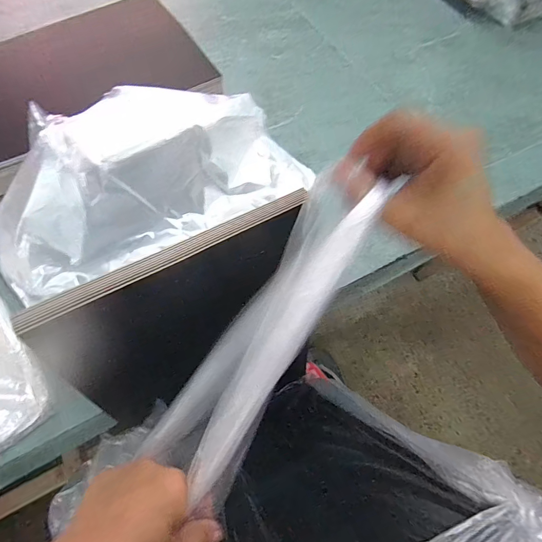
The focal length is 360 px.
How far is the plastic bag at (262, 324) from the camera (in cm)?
23.6
